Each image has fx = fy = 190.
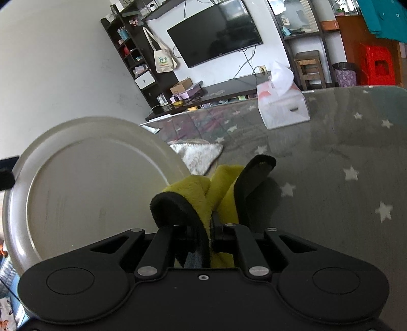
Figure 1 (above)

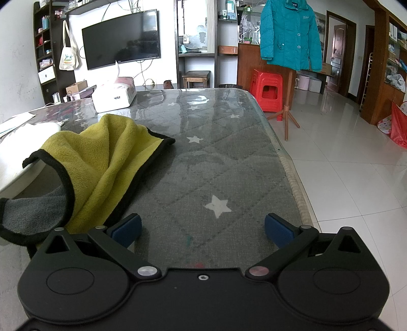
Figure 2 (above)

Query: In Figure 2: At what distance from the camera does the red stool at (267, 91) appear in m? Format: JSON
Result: {"value_m": 1.827}
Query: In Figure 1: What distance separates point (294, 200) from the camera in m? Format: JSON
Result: {"value_m": 0.201}
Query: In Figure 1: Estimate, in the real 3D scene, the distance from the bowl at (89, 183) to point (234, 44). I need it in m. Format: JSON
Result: {"value_m": 2.231}
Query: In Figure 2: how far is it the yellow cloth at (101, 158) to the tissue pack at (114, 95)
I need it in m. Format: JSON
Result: {"value_m": 0.264}
